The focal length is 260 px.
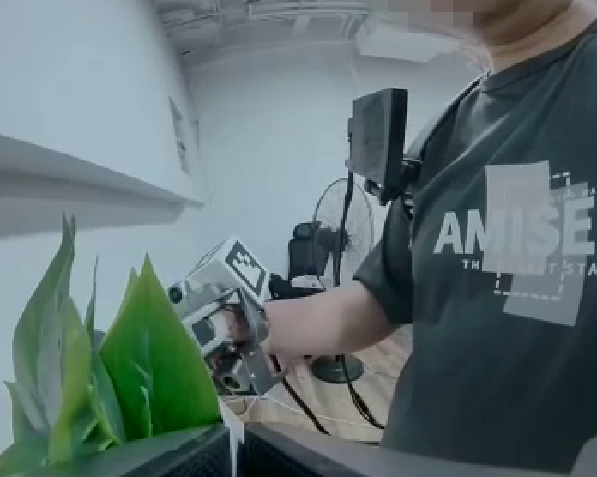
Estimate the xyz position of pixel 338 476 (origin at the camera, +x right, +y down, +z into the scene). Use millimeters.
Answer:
(14, 60, 51)

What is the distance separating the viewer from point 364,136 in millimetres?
261

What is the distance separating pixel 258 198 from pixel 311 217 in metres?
0.57

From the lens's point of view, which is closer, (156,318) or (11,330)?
(156,318)

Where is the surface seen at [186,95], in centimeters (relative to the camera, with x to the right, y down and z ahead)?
(-99.7, -144.1, 230.4)

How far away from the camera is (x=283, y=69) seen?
2.68m

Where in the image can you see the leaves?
[103, 369]

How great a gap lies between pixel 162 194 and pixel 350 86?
93.78 inches

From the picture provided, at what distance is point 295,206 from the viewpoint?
2714mm

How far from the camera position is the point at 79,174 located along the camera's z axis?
0.61m

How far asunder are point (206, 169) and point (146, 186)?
1.62 metres

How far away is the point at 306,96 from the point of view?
106.42 inches

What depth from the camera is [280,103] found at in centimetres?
266.3

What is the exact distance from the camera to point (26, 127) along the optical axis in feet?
1.05

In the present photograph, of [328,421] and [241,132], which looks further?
[241,132]

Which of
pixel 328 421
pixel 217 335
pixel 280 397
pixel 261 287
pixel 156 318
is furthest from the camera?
pixel 280 397

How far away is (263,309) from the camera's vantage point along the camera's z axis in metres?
0.24

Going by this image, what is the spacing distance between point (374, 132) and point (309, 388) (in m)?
1.91
